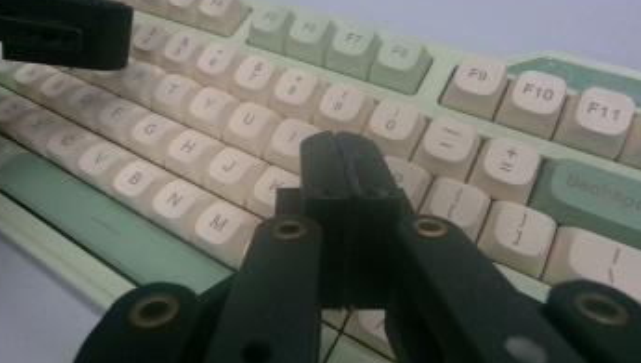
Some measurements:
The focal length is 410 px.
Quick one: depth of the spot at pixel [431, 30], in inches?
8.1 in.

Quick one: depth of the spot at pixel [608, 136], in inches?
4.8 in.

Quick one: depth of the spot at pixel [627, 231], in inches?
4.3 in.

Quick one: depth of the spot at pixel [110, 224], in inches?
5.1 in.

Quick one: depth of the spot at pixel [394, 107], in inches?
5.3 in.

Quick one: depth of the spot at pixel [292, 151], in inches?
5.4 in.

